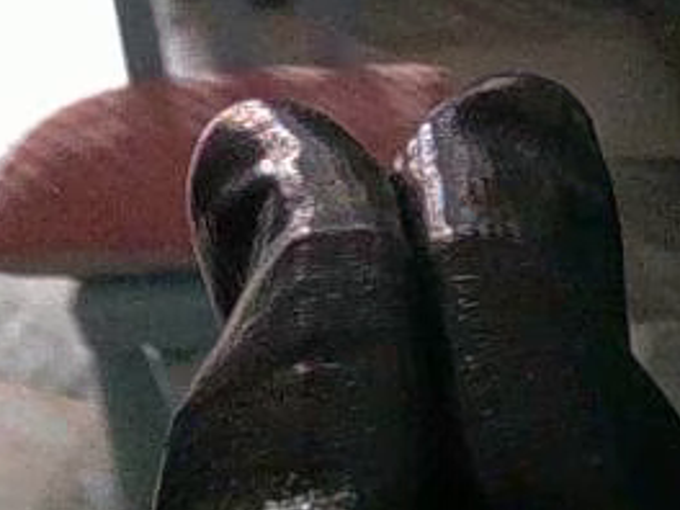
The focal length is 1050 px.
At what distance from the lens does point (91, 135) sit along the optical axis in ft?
2.756

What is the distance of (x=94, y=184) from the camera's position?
2.636 feet

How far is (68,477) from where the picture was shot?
1006mm

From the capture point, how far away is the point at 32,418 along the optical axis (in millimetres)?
1069

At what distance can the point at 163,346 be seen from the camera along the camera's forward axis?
2.647ft

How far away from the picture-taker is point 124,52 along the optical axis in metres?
0.912

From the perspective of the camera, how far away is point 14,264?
792 millimetres

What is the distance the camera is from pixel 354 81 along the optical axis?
0.864 metres
